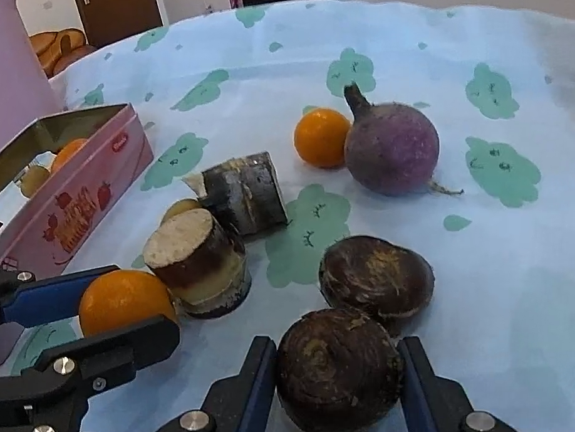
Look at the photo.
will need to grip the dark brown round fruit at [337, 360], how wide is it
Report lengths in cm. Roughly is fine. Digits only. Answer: 4
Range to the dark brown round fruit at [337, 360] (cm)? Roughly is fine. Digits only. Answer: 11
